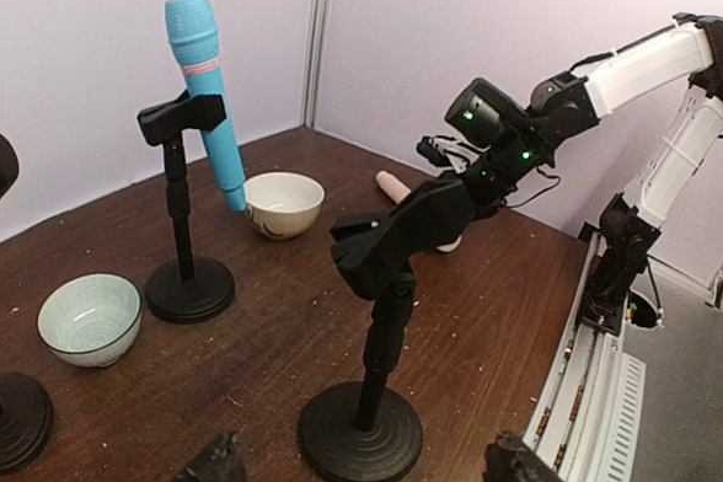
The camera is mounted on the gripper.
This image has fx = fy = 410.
Prompt: How far forward of the tool tip is the white bowl @ column 90, row 319, along the tool axis in millimeters? Leave out the unit.
Response: 235

Prompt: Determine the left-right offset of the light blue microphone @ column 192, row 25 from the fingertips. (Unit: millimeters) Leave out the unit. Count right as positive.
Response: -144

Prompt: Along the line the hand is pointing, how far ahead of the fingertips does the light blue microphone @ column 192, row 25 lie in millimeters? Leave out the unit.
Response: 273

